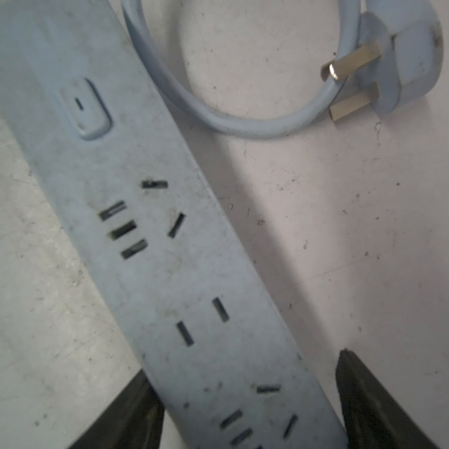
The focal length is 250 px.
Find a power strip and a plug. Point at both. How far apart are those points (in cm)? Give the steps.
Power strip: at (78, 101), depth ≈ 7.4 cm
Plug: at (394, 63), depth ≈ 9.2 cm
Offset in the image plane ≈ 10.5 cm
Depth offset = 9.2 − 7.4 = 1.8 cm
Straight-line distance = √(offset in the image plane² + depth offset²) = √(10.5² + 1.8²) = 10.7 cm
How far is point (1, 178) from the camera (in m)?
0.097
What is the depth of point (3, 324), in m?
0.096
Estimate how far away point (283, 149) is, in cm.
11.1
